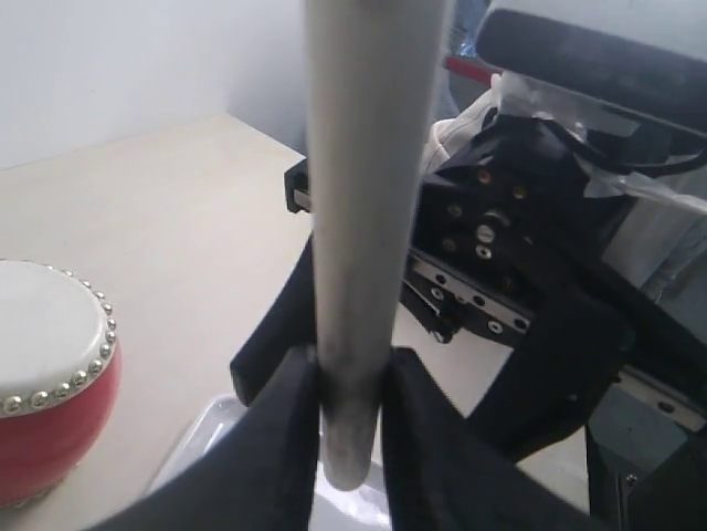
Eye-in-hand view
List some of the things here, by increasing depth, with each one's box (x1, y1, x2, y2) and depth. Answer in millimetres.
- red toy drum: [0, 261, 120, 507]; 308 mm
- white plastic tray: [147, 395, 391, 531]; 419 mm

